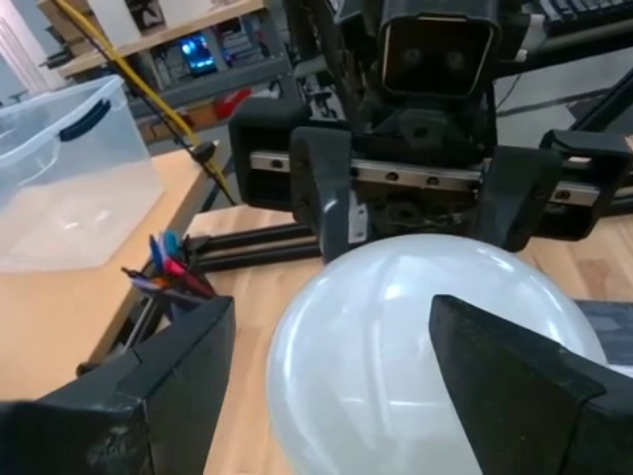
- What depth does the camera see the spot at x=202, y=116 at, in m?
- 2.116 m
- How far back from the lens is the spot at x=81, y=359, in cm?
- 60.9 cm
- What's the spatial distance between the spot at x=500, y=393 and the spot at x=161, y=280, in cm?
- 52.0 cm
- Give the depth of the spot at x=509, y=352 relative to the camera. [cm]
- 7.5 cm
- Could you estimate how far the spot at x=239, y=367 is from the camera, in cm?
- 52.9 cm
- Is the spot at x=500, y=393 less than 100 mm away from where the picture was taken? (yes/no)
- yes
